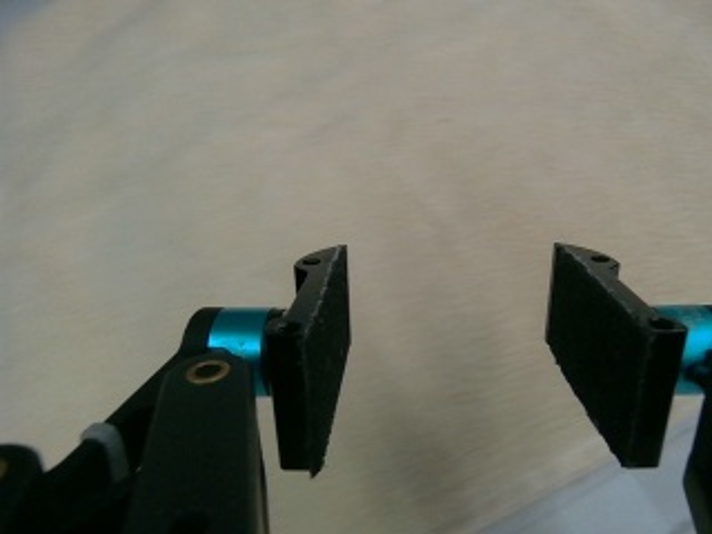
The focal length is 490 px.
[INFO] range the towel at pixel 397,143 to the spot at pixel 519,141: 5.3 centimeters
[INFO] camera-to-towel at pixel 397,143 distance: 21.2 centimeters
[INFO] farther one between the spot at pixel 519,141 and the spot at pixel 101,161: The spot at pixel 101,161
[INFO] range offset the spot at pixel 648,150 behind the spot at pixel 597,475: 4.9 centimeters
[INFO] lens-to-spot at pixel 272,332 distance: 7.4 centimeters
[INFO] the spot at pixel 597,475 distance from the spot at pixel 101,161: 24.9 centimeters
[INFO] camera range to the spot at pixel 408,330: 16.9 centimeters
